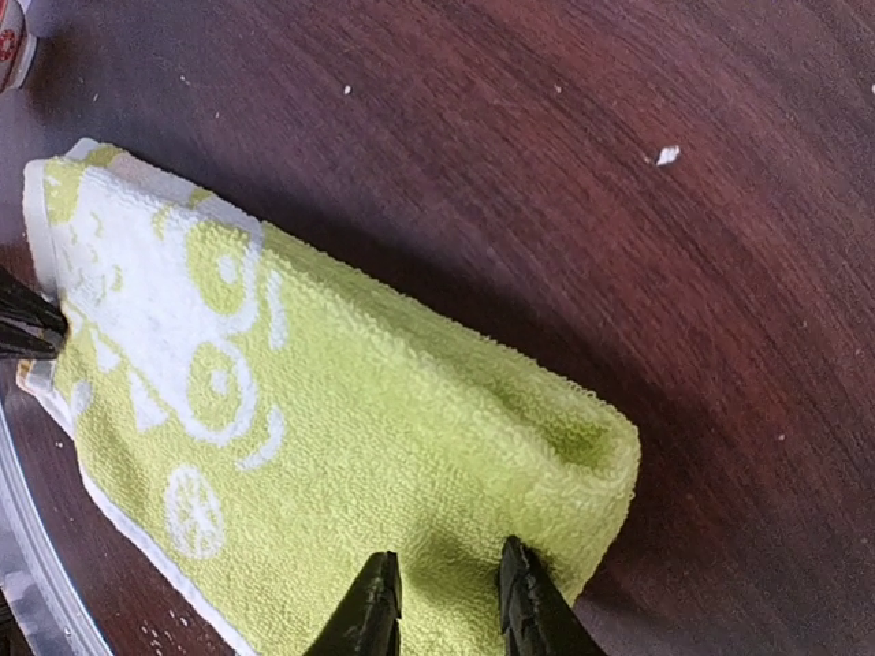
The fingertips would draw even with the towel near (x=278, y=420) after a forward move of 2.9 centimeters.
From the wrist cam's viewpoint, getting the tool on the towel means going up.
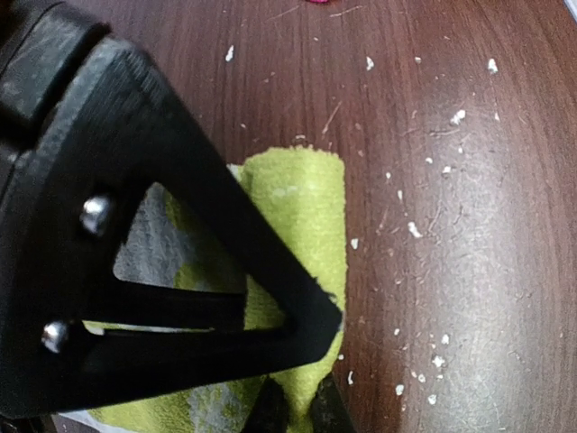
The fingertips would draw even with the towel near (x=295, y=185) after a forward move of 1.0 centimeters.
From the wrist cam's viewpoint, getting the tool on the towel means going up.
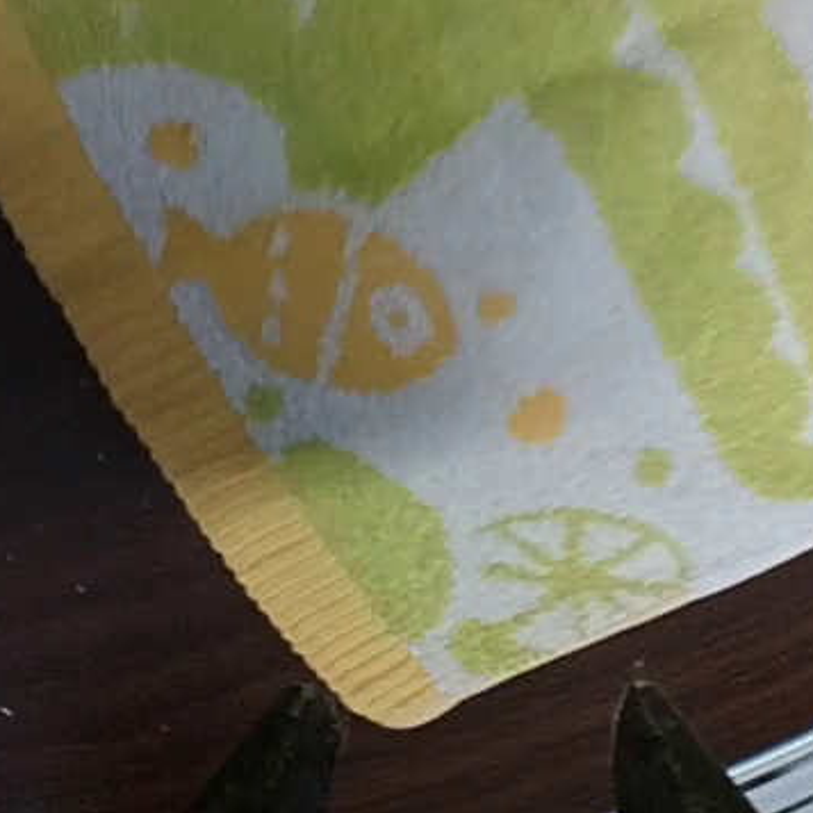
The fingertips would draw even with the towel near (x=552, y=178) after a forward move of 6.1 centimeters.
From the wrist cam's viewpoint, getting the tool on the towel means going up.
